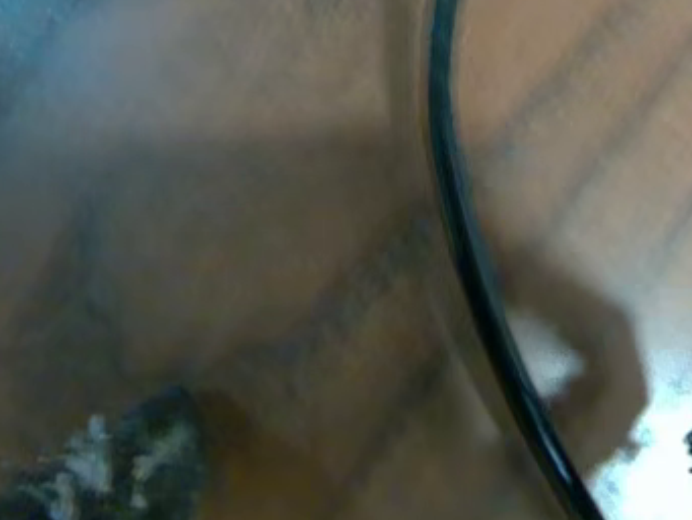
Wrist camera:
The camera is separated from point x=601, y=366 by 103 millimeters.
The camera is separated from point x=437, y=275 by 102 millimeters.
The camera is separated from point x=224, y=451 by 105 millimeters.
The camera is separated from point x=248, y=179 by 102 millimeters.
